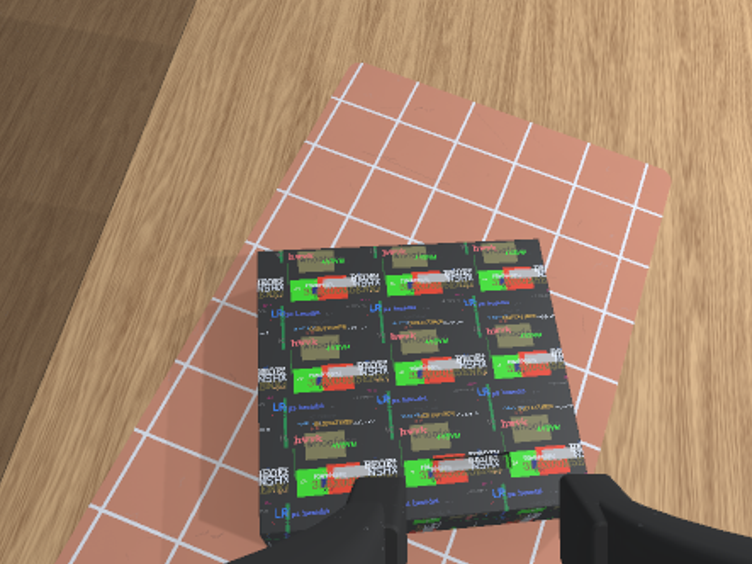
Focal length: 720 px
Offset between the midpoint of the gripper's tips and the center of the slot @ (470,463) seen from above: 8 cm
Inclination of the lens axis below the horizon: 61 deg
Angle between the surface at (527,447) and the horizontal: 0 deg
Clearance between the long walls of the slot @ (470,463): 1 cm
